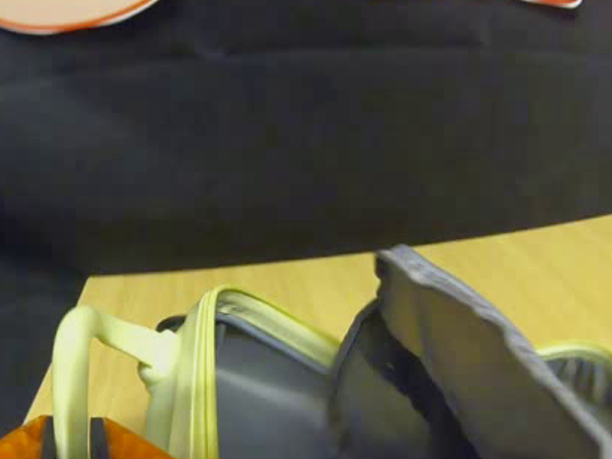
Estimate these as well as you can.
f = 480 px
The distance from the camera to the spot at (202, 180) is 58.1cm.
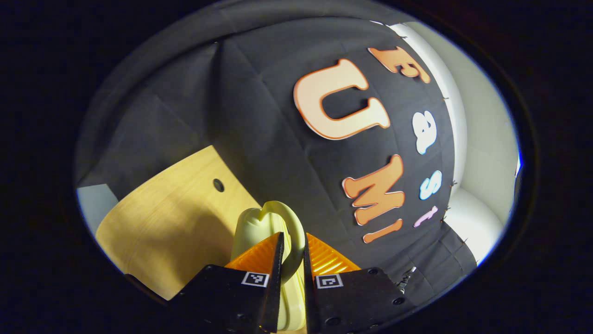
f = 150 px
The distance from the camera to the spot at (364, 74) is 42.3cm.
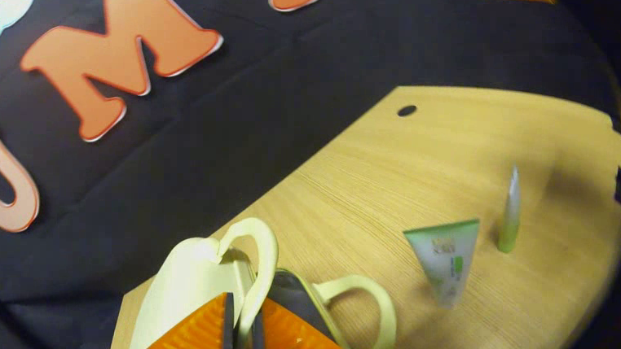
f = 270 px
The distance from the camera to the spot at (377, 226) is 43.6cm.
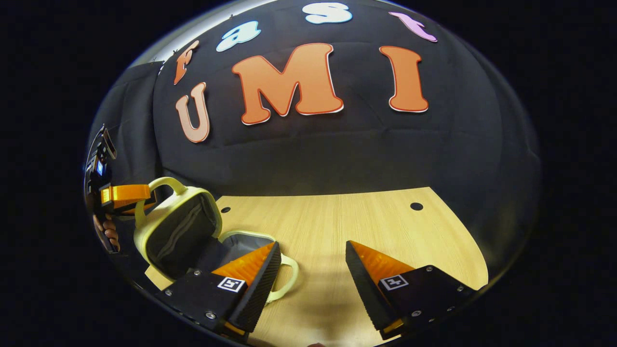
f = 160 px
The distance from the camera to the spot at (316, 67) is 36.0cm.
